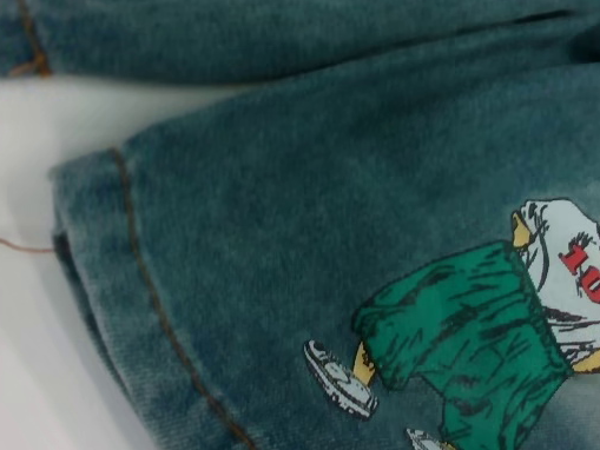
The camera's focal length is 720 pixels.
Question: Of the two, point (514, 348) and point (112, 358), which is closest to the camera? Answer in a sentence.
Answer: Point (112, 358) is nearer the lens.

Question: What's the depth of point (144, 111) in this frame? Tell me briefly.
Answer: 6.9 in, roughly.

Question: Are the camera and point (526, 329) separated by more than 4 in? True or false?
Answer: True.

